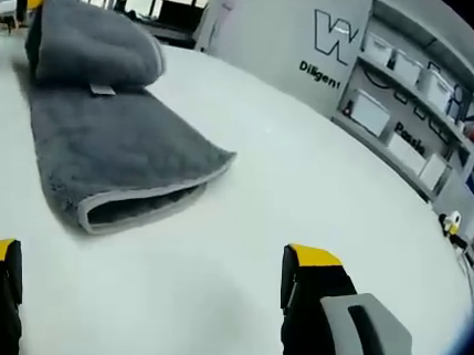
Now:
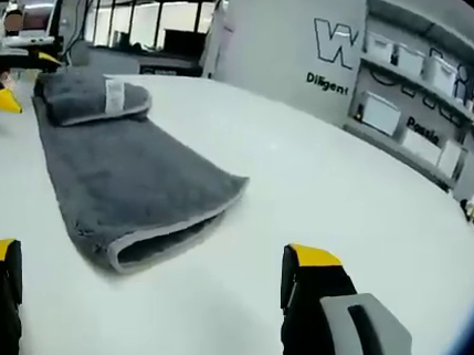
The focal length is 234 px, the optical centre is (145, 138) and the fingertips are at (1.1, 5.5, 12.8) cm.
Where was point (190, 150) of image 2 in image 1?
[178, 117]
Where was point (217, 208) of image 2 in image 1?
[198, 178]
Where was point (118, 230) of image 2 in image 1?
[92, 188]
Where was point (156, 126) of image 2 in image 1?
[145, 89]
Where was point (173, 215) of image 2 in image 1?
[151, 179]
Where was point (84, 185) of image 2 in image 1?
[64, 138]
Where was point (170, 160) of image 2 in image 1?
[156, 124]
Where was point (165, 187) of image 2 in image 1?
[146, 150]
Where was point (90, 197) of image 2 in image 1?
[68, 151]
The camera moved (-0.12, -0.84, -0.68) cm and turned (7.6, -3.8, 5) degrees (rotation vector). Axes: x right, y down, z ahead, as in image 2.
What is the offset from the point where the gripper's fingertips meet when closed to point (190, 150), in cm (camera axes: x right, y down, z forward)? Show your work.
Match in image 1: (178, 117)
Lens distortion: small
Corrected for the turn = (178, 117) rotated by (-7.6, 3.8, -5) degrees = (193, 145)
Shift in y = 145 - 150 = -5 px, too small to triangulate
Depth ≈ 30.7 cm
Right of the camera = (x - centre x) × depth / focal length = (190 - 145) × 30.7 / 234 = 5.9 cm
Down from the camera = (y - centre y) × depth / focal length = (150 - 138) × 30.7 / 234 = 1.6 cm
From the fingertips = (right, down, depth) - fingertips = (5.9, 1.6, 30.7) - (1.1, 5.5, 12.8) = (4.8, -3.9, 17.9) cm
Between the fingers? no
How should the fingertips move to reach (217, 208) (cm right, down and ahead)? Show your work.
Match in image 1: (198, 178)
Lens distortion: small
Corrected for the turn = (198, 178) rotated by (-7.6, 3.8, -5) degrees = (221, 206)
Shift in x = 221 - 217 = 4 px, too small to triangulate
Depth ≈ 19.1 cm
Right of the camera ≈ 6.2 cm
Down from the camera ≈ 6.1 cm
From the fingertips = (right, down, depth) - fingertips = (6.2, 6.1, 19.1) - (1.1, 5.5, 12.8) = (5.1, 0.6, 6.3) cm
Between the fingers? no
